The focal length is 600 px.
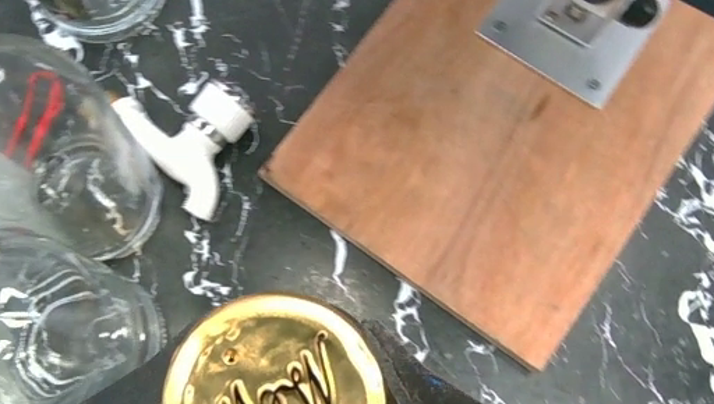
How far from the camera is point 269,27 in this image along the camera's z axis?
0.443 meters

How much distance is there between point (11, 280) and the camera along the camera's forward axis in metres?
0.224

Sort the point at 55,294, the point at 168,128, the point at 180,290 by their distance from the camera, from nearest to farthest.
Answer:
the point at 55,294 < the point at 180,290 < the point at 168,128

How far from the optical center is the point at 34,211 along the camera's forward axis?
0.280 meters

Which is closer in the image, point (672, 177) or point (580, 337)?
point (580, 337)

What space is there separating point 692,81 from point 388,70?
0.684ft

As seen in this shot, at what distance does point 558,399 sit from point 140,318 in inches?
10.47

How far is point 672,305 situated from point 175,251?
1.086 feet

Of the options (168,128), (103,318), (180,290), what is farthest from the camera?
(168,128)

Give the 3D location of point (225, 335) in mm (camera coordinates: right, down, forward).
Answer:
(-20, 20, 90)

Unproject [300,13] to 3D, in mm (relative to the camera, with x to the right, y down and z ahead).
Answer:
(-42, -136, 448)

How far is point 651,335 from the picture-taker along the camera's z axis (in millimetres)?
404

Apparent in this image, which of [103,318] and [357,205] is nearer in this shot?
[103,318]

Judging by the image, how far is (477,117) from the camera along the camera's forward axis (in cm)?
42.2

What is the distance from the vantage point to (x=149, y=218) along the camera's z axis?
0.378 metres

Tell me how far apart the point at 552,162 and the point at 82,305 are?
12.07 inches

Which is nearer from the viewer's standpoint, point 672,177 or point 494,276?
point 494,276

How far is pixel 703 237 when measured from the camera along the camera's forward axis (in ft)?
1.396

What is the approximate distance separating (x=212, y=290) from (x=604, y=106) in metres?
0.291

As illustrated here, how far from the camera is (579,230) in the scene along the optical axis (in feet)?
1.329

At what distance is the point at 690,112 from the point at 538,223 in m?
0.135

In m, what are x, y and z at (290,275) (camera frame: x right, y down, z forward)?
(-0.044, 0.049, 0.395)

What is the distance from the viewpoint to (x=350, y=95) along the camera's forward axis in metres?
0.419
